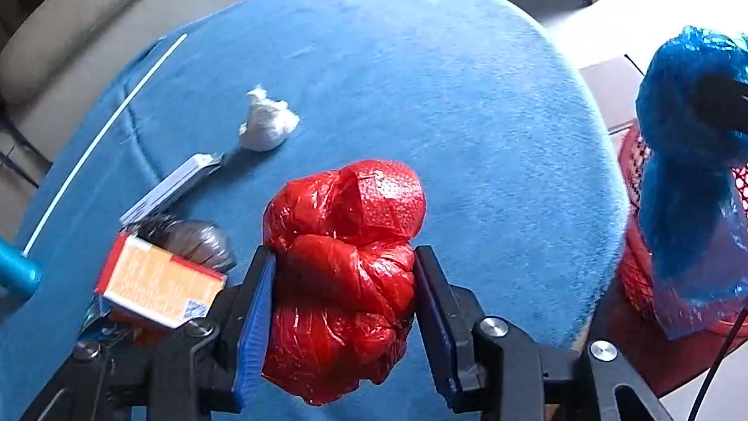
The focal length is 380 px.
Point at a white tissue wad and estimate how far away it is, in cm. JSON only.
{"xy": [267, 119], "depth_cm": 33.3}
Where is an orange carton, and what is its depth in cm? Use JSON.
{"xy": [160, 278], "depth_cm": 22.2}
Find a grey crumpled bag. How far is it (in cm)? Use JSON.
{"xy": [191, 239], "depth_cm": 26.0}
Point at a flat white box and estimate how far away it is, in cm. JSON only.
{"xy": [174, 188], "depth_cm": 32.6}
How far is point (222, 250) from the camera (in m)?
0.267
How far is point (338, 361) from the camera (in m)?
0.094
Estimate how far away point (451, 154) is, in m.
0.275
